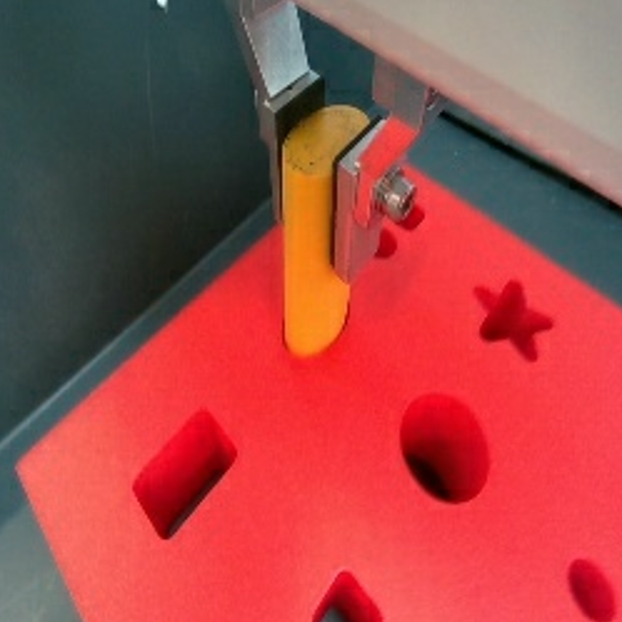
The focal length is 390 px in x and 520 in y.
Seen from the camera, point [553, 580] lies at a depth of 13.3 cm.
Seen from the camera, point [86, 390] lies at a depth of 21.7 cm.
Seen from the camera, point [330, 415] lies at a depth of 16.0 cm.
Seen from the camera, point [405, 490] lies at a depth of 14.6 cm.
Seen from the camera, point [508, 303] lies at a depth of 20.2 cm.
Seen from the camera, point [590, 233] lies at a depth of 29.6 cm.
